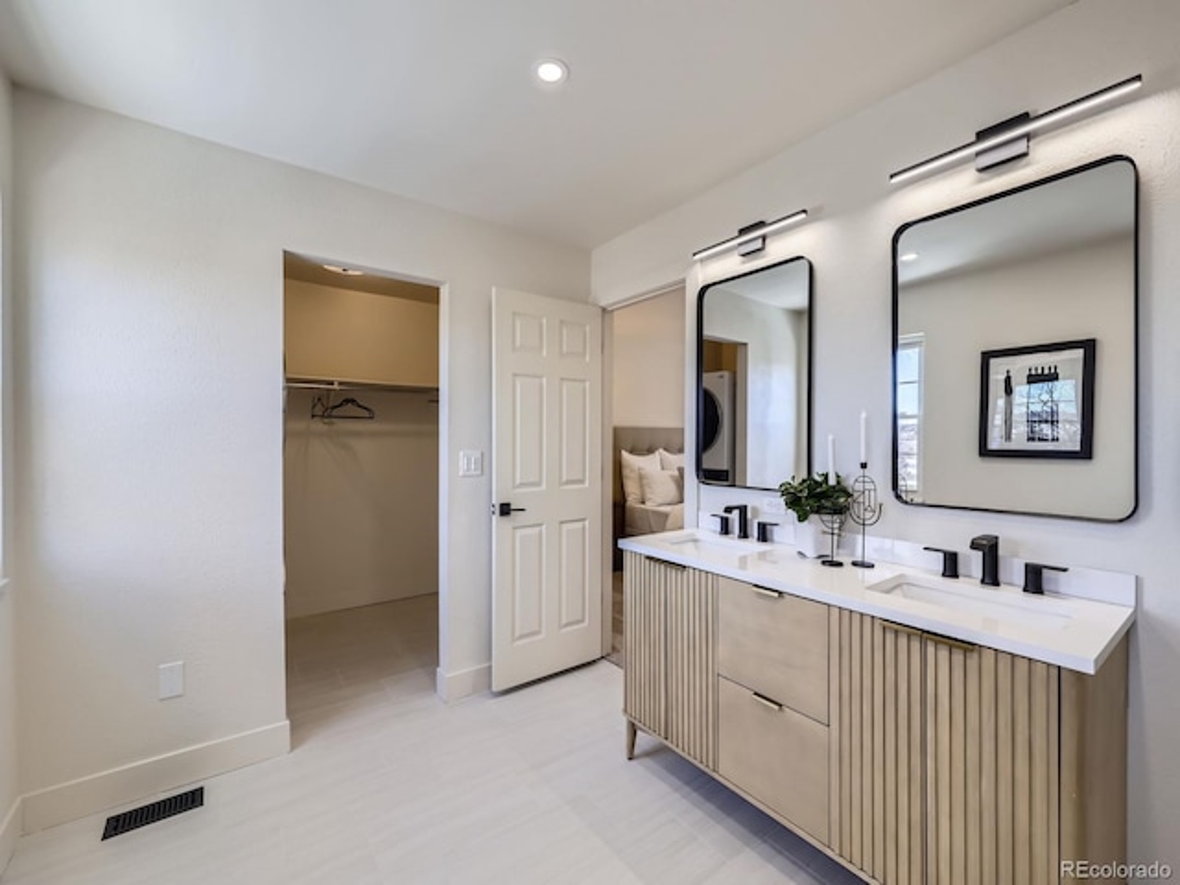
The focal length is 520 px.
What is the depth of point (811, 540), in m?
1.938
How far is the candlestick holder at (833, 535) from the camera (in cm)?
192.0
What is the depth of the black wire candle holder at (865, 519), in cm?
188.7
